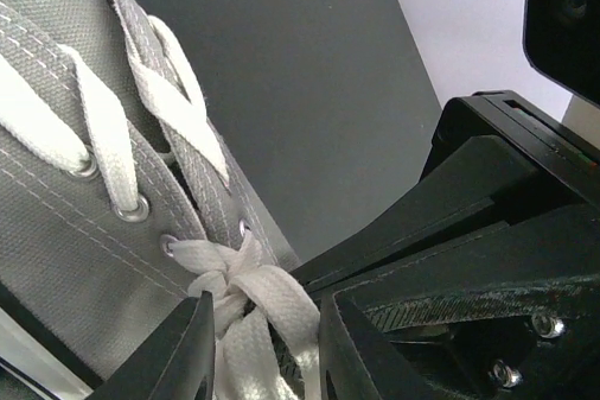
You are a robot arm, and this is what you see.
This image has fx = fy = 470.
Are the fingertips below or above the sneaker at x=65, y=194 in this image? below
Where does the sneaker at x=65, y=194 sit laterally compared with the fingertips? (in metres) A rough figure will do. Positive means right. -0.05
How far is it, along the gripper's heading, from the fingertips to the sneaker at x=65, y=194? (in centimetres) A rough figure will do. 2
